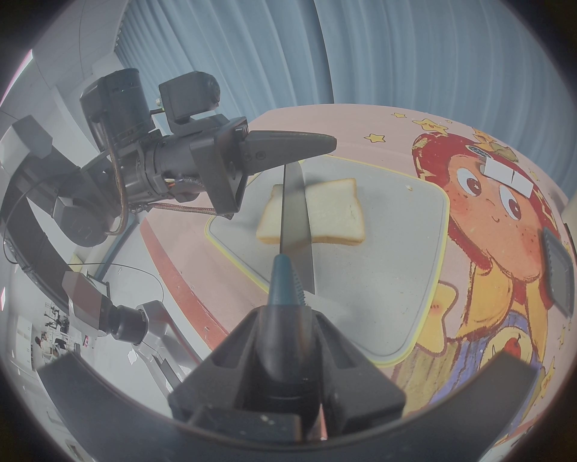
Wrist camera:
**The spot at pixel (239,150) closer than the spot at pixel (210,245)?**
yep

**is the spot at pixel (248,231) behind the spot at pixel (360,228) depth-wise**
yep

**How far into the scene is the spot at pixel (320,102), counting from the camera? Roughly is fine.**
76 cm

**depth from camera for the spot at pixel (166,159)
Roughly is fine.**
9 cm

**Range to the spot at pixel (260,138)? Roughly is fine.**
10 cm

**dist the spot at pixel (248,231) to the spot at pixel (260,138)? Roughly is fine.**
10 cm

